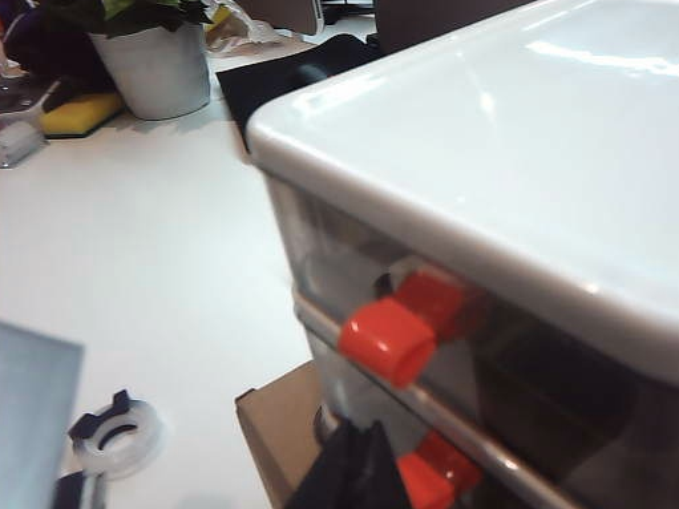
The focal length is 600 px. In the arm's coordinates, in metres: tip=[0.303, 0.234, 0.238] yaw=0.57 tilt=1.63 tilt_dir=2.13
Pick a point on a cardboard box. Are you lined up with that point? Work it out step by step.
Cardboard box: at (277, 411)
Spot straight below the gripper: below the image
Gap right in the image ≈ -0.067 m
Gap up in the image ≈ 0.131 m
Image right, in the arm's axes = (cos(yaw), sin(yaw)) = (cos(0.57), sin(0.57)) = (0.842, 0.540)
Image up, in the arm's axes = (-sin(yaw), cos(yaw)) = (-0.540, 0.842)
Move = gap right * image right + gap up * image up = -0.067 * (0.842, 0.540) + 0.131 * (-0.540, 0.842) = (-0.127, 0.074) m
New position = tip + move = (0.303, 0.234) + (-0.127, 0.074) = (0.176, 0.308) m
Length of the move = sqrt((-0.127)^2 + 0.074^2) = 0.147 m
Lined up (within 0.02 m)? 0.147 >= 0.02, so no
